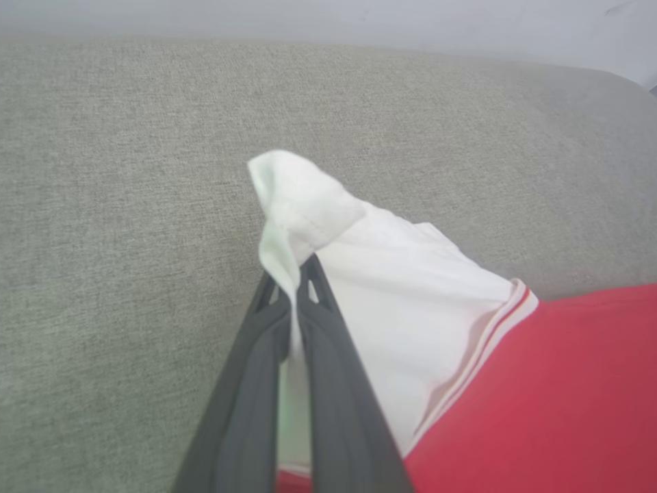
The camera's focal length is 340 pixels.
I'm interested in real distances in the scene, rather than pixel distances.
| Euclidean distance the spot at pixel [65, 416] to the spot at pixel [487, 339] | 20 cm |
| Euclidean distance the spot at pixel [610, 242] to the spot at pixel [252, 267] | 29 cm |
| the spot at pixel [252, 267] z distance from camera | 17 cm |
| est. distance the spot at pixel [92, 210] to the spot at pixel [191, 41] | 16 cm |
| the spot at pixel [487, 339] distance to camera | 19 cm |
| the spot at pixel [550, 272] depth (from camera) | 24 cm |
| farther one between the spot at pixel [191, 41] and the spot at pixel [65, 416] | The spot at pixel [191, 41] |
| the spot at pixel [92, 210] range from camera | 15 cm |
